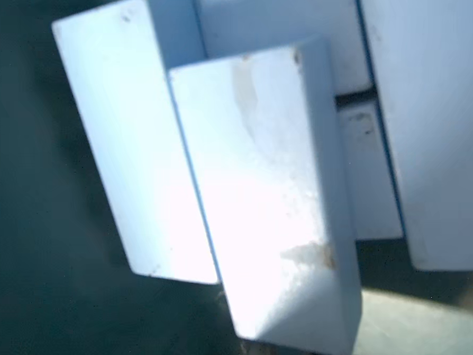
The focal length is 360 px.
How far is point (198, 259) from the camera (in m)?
0.08
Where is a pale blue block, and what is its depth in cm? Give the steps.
Pixel: (125, 41)
Edges: (118, 2), (200, 282)
Span in the image = sqrt((200 - 118)^2 + (282 - 2)^2) = 292 px
Physical span: about 6.0 cm
Distance = focal length * physical span / span in the image = 360 * 6.0 / 292 = 7.4 cm
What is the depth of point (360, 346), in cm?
11.1
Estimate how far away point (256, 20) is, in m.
0.08
